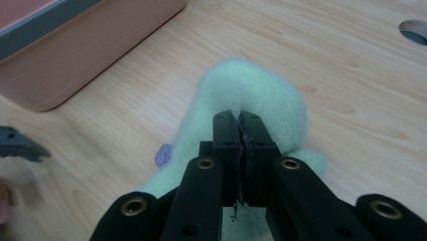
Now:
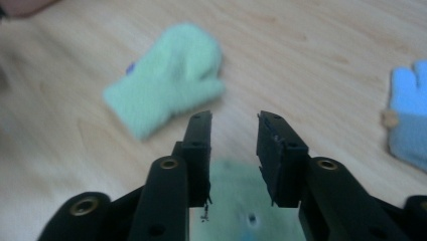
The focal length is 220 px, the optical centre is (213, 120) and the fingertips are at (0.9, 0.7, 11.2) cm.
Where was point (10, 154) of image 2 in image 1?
out of view
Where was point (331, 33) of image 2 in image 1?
[380, 101]
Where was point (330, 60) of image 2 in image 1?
[387, 136]
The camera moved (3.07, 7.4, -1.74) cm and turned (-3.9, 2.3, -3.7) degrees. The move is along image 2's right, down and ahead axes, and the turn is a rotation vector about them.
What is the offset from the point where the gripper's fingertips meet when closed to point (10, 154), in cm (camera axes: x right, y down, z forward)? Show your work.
In image 1: out of view, so can't triangulate
Depth by eye ≈ 17.5 cm
Right of the camera ≈ -16.3 cm
Down from the camera ≈ 2.7 cm
Offset = (right, down, depth) - fingertips = (-16.3, 2.7, 17.5) - (0.9, 0.7, 11.2) = (-17.2, 2.0, 6.3) cm
Would closing now pinch that exact spot? no
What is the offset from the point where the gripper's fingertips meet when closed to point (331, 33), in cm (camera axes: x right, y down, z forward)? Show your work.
In image 1: (380, 101)
Lens distortion: small
Without the rotation = (380, 101) rotated by (3.9, -2.3, 3.7) degrees = (369, 97)
Shift in y = 97 - 33 = 64 px
Pixels from centre = 97 - 120 = -23 px
Depth = (focal length · move down - pixels from centre · move ahead) / shift = (220 · 7.4 - (-23) · (-1.74)) / 64 = (1628 - 40.02) / 64 = 1587.98 / 64 = 24.8 cm
Right of the camera ≈ 13.5 cm
Down from the camera ≈ -9.9 cm
Offset = (right, down, depth) - fingertips = (13.5, -9.9, 24.8) - (0.9, 0.7, 11.2) = (12.6, -10.6, 13.6) cm
Would closing now pinch that exact spot? no
